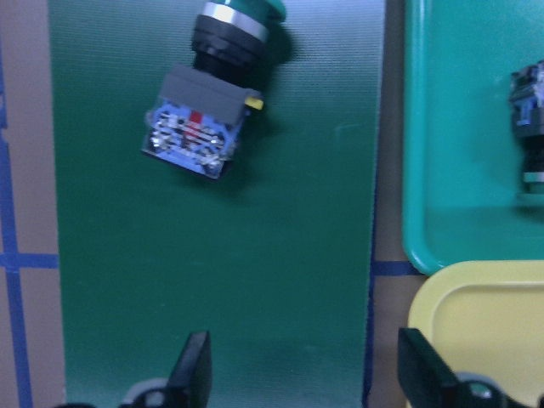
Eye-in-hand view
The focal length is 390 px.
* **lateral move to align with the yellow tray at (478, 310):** Right by 12.2 cm
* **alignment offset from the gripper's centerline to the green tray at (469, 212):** Right by 11.1 cm, then up by 4.5 cm
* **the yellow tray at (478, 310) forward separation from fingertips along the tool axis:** 9.4 cm
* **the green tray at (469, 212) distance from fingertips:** 15.1 cm
